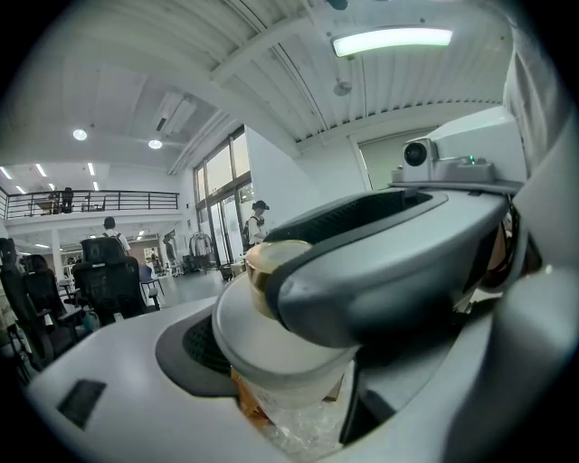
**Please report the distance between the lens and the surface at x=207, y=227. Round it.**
Roughly 183 in.

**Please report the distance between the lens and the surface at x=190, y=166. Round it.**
Roughly 190 in.

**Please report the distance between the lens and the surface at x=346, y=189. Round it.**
Roughly 87 in.

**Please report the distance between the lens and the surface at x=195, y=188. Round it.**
Roughly 193 in.

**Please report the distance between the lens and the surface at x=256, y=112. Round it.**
Roughly 54 in.

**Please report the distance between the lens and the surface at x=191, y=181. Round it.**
Roughly 193 in.

